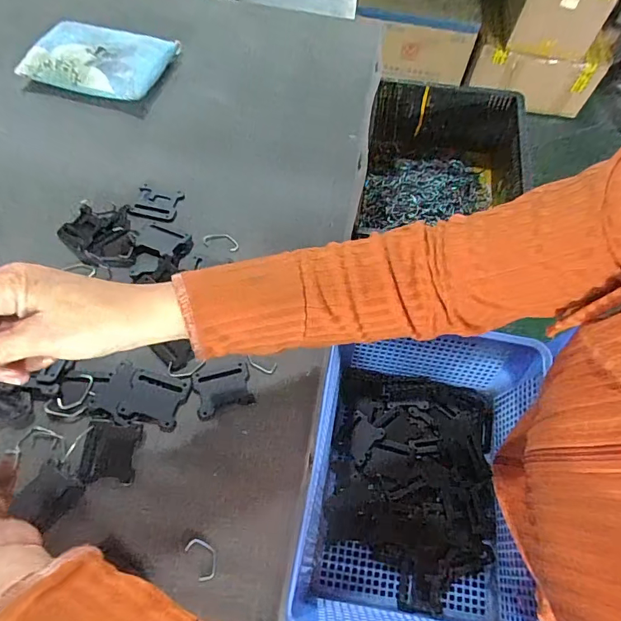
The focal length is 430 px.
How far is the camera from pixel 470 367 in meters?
0.505

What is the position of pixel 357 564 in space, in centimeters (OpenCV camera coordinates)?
(4.8, 26.1, 42.6)

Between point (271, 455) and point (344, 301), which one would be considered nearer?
point (344, 301)

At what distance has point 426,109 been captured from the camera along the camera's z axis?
30.29 inches

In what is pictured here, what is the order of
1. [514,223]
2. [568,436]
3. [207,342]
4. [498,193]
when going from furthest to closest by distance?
[498,193] → [207,342] → [514,223] → [568,436]

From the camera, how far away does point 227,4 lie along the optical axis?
2.283 feet

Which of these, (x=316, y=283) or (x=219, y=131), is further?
(x=219, y=131)

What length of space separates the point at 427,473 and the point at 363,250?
0.284 metres

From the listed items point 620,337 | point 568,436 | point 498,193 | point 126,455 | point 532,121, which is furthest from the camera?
point 532,121

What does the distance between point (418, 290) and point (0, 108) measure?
572mm

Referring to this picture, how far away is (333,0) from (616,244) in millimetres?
1644

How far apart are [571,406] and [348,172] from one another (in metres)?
0.407

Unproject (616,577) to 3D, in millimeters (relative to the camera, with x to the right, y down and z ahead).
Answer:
(141, 123, 189)

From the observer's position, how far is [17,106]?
56.7 cm

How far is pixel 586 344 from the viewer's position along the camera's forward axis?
9.68 inches

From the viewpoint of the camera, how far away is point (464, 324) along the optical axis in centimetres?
31.9

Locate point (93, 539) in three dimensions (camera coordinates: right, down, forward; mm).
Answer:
(-164, 173, 319)

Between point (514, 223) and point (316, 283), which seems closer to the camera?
point (514, 223)

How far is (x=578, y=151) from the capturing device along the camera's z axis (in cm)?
178.0

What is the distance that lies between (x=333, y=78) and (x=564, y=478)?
0.602 meters

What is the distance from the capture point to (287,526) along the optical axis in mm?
338

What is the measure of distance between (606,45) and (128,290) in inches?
91.22

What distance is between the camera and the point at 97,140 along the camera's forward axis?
0.545 m
